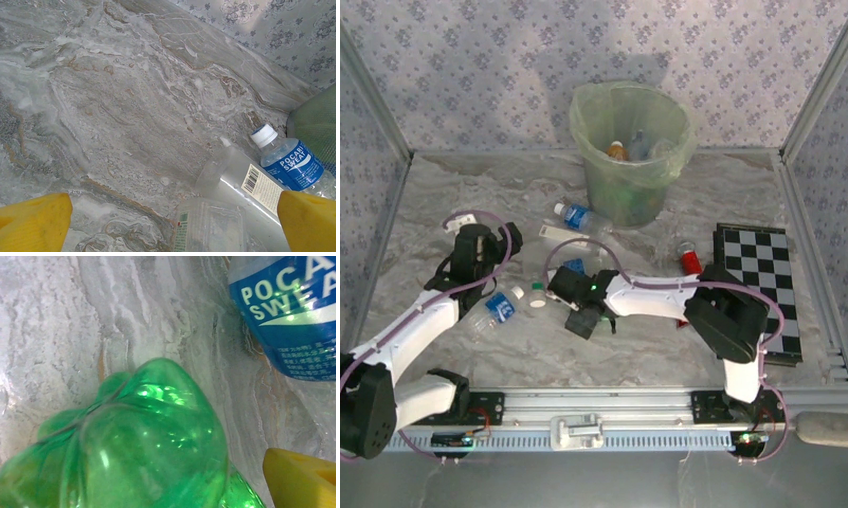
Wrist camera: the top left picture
**Question:** gap between jaw tips and the bin at (315, 120)? A rough figure will do.
**Answer:** around 31 centimeters

